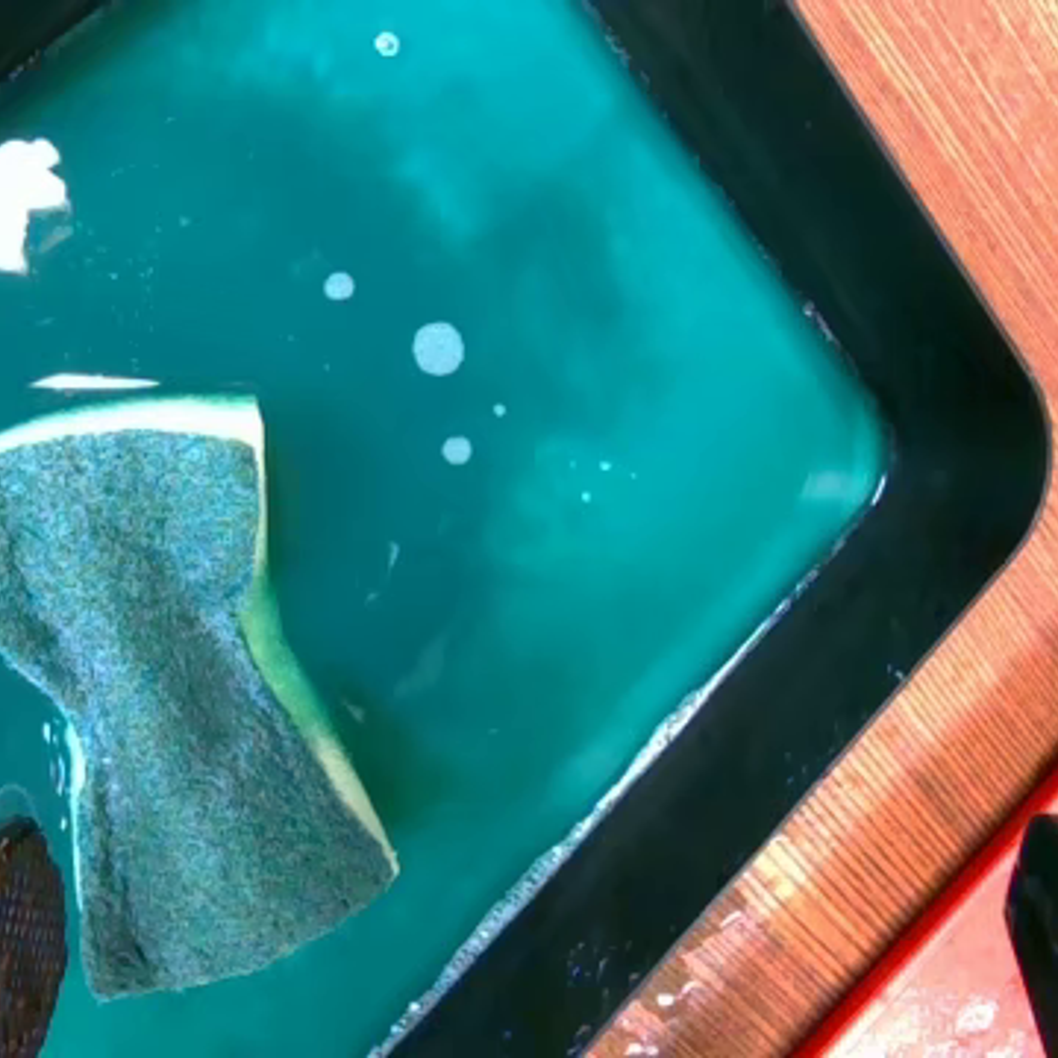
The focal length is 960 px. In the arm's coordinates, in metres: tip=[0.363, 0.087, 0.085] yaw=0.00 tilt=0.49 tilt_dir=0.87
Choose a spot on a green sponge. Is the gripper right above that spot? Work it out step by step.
Green sponge: at (86, 524)
Where the gripper would land: (371, 663)
Gap right in the picture ~ -0.047 m
Gap up in the picture ~ 0.030 m
Picture right, in the arm's axes = (cos(yaw), sin(yaw)) = (cos(0.00), sin(0.00)) = (1.000, 0.000)
Picture up, in the arm's axes = (-sin(yaw), cos(yaw)) = (0.000, 1.000)
Move = gap right * picture right + gap up * picture up = -0.047 * (1.000, 0.000) + 0.030 * (0.000, 1.000) = (-0.047, 0.030) m
Goal = tip + move = (0.363, 0.087) + (-0.047, 0.030) = (0.316, 0.117) m
Length of the move = sqrt((-0.047)**2 + 0.030**2) = 0.056 m
Lined up (within 0.02 m)? 0.056 >= 0.02, so no
